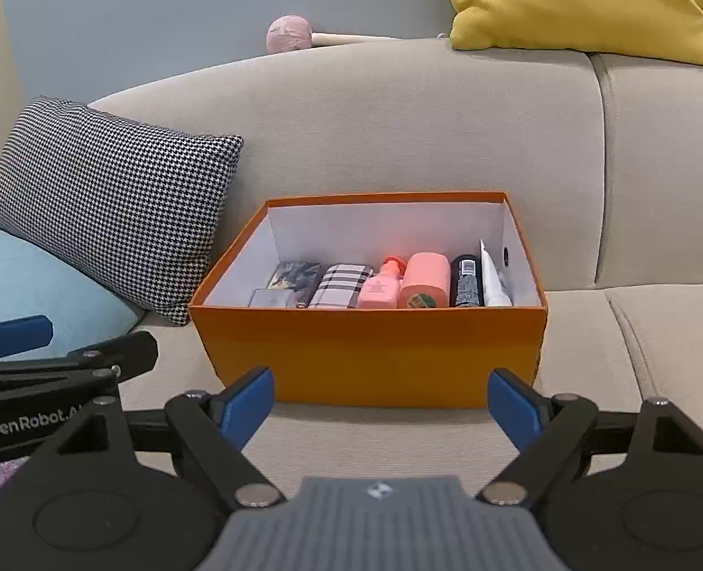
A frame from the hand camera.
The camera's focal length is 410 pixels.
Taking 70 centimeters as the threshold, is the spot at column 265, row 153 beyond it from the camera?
no
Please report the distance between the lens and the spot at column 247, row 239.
approx. 46.7 centimeters
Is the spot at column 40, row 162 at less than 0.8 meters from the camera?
yes
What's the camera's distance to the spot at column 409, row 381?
approx. 34.0 centimeters
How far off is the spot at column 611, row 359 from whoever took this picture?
approx. 36.6 centimeters
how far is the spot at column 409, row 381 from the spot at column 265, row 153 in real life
approx. 34.9 centimeters
